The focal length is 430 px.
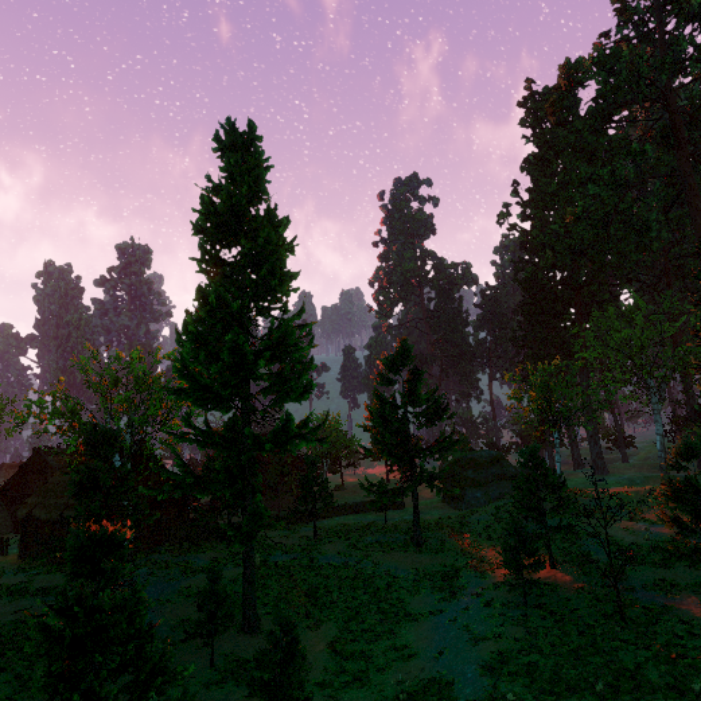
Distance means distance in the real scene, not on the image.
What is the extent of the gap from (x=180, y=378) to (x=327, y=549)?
664 inches

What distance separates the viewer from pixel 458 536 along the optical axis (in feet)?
97.2

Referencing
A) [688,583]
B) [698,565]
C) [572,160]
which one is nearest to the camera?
[688,583]

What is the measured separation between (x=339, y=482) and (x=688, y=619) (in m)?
55.5

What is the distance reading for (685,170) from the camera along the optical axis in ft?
119

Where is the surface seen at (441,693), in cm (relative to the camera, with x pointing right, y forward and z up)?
(292, 1333, -1104)

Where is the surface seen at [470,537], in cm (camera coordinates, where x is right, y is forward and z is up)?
(815, 2895, -1285)

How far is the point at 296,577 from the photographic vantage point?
2428 centimetres

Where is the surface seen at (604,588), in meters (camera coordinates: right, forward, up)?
(10.81, 18.02, -10.18)

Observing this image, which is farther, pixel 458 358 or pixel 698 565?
pixel 458 358

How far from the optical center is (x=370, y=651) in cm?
1708

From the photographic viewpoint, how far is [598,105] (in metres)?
38.1

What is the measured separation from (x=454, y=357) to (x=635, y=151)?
3796 centimetres

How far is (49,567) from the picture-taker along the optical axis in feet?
89.0

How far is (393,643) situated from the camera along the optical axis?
696 inches

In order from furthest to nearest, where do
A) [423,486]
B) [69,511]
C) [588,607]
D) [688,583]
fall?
[423,486], [69,511], [688,583], [588,607]

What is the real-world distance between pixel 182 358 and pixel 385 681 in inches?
584

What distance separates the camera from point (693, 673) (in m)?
11.9

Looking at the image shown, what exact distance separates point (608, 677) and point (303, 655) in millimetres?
9067

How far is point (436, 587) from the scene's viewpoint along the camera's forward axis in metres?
22.7

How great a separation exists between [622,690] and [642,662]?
6.04ft

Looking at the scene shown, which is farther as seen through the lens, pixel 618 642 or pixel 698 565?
pixel 698 565
